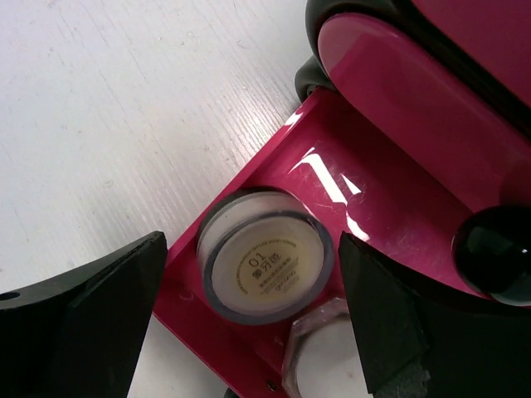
**How much do the fingers need to go left or right to get in line with the black knob at (491,245), in metres? Return JSON. Positive means left.**
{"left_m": -0.07}

**Is the round jar at (266,257) less than 0.03 m from the gripper's fingertips? Return JSON.**
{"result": true}

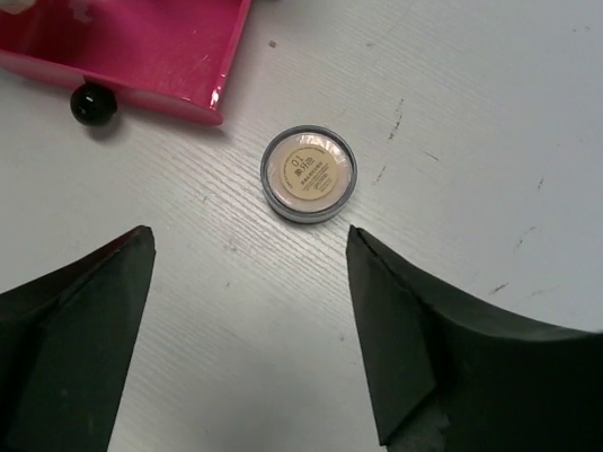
**How much do the fingers need to go left or right to get in line with the black knob at (94,105), in metres? Return JSON. Positive means left.**
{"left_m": 0.11}

**Is the round gold compact at (309,164) less than 0.4 m from the gripper's fingertips? Return JSON.**
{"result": true}

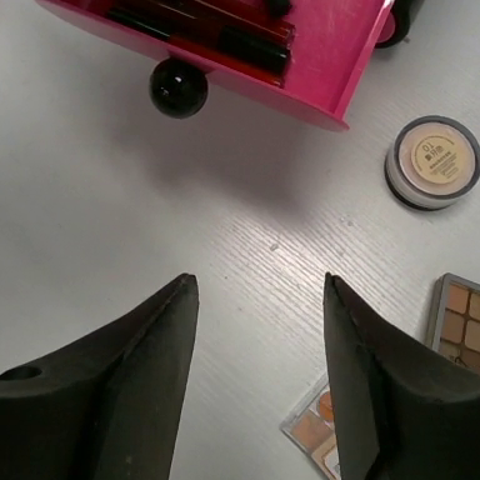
**How much do the fingers need to go left or right to get in line with the black knob at (178,84), in metres? Return JSON. Positive means left.**
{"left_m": 0.05}

**Is the brown rectangular palette at (470,315) less than 0.3 m from the gripper's fingertips? Return JSON.**
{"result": true}

